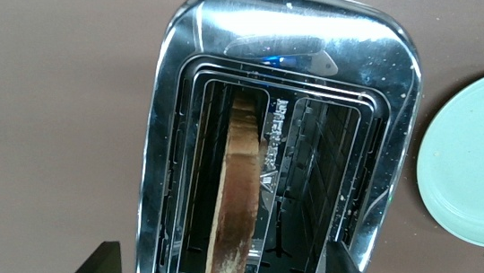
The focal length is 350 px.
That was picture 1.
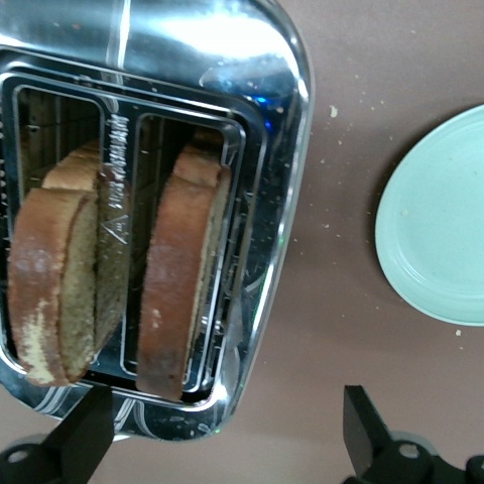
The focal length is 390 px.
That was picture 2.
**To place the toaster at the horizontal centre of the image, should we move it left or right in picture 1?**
Left.

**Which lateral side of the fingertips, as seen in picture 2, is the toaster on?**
Left.

